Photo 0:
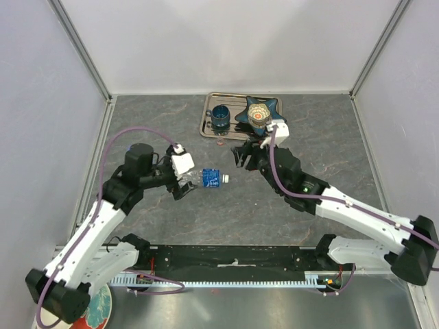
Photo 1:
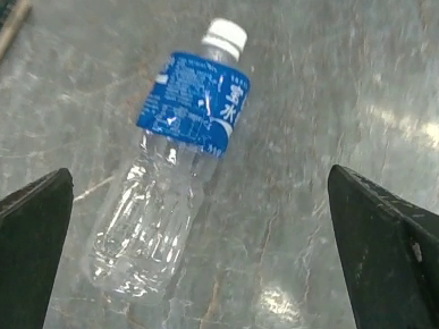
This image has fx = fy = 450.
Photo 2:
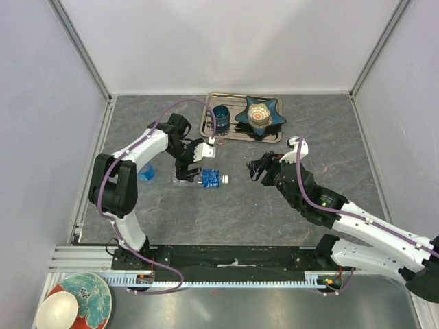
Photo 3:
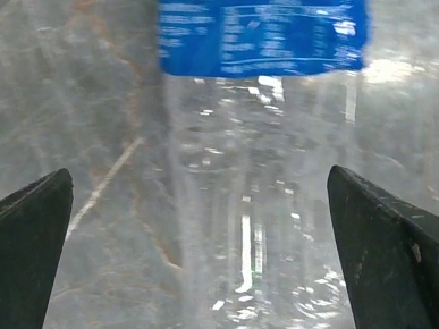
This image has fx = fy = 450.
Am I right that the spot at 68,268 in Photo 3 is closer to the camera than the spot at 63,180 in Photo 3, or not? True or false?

false

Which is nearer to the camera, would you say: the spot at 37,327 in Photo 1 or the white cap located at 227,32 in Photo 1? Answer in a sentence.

It looks like the spot at 37,327 in Photo 1 is nearer.

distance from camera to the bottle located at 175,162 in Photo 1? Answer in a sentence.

That's 36.3 cm.

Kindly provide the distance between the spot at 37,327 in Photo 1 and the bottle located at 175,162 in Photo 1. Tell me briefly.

About 24.6 cm.

